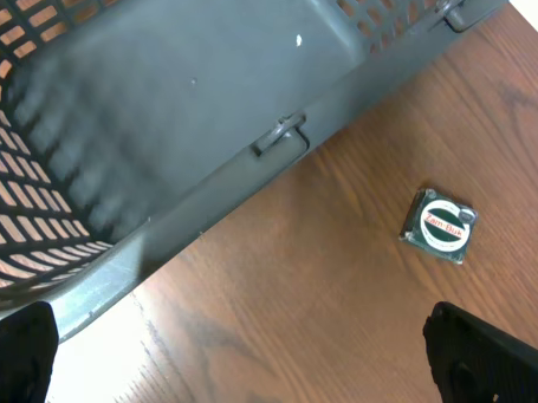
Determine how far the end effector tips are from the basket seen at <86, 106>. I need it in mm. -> 371
